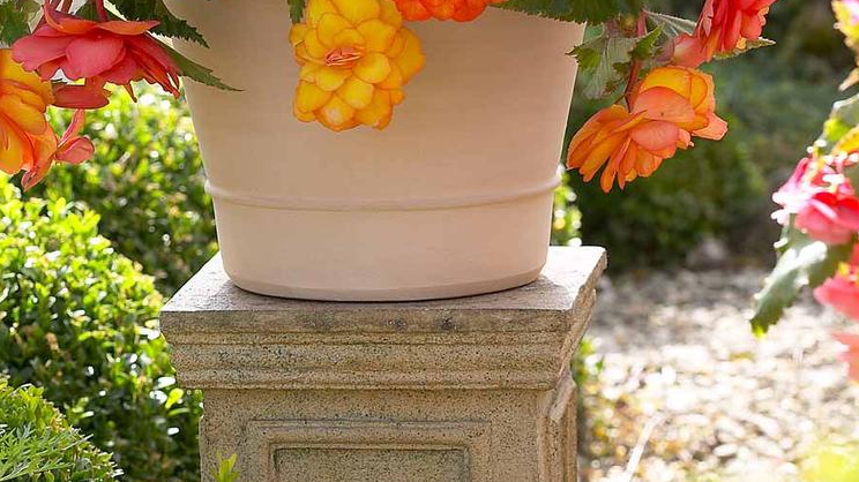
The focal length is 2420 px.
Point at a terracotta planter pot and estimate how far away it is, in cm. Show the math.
Location: (389, 175)
Edges: (206, 162), (559, 148)
Size in pixels = √((559 − 206)² + (162 − 148)²) = 353 px
Real size ≈ 24.8 cm
Depth = focal length × real size ÷ size in pixels = 2420 × 24.8 ÷ 353 = 170.0 cm
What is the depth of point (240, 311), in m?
1.722
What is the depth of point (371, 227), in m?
1.687
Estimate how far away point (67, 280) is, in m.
2.077
